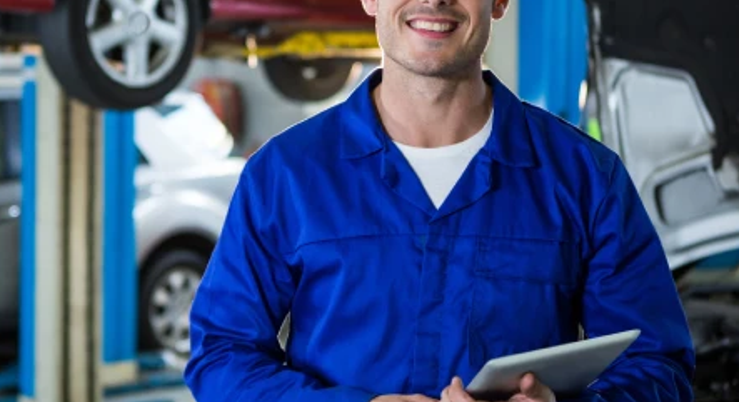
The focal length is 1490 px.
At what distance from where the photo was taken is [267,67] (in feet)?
20.6

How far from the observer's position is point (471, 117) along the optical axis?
1.65 meters

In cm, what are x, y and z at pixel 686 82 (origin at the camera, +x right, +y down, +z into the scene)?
(62, -23, 297)

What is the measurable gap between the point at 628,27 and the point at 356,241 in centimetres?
160

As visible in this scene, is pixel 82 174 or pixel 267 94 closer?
pixel 82 174

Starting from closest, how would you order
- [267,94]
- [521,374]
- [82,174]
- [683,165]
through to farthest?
[521,374] → [683,165] → [82,174] → [267,94]

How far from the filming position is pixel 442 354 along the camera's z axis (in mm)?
1573

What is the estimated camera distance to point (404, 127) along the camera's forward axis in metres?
1.64

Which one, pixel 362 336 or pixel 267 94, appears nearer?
pixel 362 336

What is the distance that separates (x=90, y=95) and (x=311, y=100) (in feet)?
7.42

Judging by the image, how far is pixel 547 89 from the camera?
413 centimetres

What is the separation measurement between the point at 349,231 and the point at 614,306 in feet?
0.96

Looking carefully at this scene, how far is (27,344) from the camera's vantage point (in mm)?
5939

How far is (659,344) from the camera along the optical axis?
1.61 meters

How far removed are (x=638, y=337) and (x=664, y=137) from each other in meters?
1.51

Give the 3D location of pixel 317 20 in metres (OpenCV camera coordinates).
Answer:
(-0.16, -0.57, 4.71)

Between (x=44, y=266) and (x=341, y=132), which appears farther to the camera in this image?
(x=44, y=266)

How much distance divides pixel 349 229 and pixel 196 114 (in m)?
7.11

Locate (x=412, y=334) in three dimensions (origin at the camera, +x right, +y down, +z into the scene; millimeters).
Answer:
(45, 140, 1575)

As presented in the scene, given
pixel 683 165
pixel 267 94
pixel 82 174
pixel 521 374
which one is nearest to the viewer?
pixel 521 374

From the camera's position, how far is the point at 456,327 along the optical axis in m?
1.57

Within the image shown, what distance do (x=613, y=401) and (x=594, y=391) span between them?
23 mm

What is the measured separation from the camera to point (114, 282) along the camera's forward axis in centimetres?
637
